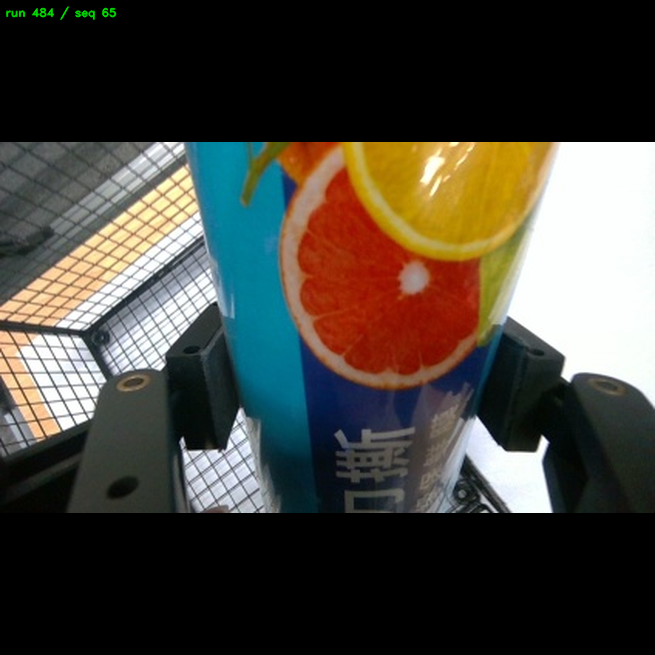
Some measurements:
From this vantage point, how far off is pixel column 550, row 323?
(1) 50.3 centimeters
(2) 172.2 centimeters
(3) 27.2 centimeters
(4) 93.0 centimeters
3
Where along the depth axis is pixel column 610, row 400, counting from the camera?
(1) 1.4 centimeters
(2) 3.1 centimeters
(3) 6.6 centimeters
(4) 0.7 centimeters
3
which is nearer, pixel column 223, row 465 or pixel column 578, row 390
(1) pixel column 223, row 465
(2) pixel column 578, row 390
2
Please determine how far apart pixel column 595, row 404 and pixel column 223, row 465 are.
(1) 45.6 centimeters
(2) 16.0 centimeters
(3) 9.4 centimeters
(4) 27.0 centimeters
4
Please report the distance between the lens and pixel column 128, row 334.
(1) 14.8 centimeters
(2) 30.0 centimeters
2
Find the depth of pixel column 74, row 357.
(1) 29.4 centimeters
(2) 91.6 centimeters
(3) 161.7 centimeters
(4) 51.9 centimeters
1
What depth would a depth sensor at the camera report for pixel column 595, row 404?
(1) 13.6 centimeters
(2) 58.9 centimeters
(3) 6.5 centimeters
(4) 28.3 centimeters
3
